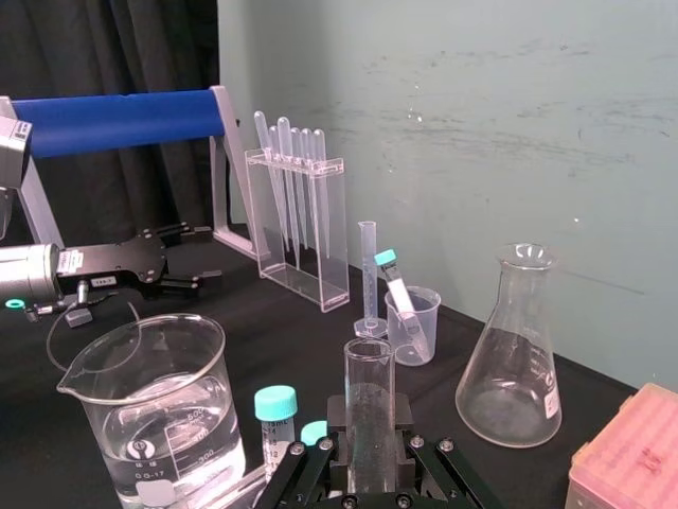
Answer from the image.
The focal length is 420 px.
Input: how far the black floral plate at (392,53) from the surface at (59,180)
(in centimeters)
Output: Black floral plate not visible
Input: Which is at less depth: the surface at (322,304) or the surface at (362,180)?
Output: surface at (322,304)
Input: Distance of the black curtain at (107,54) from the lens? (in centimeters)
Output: 93.7
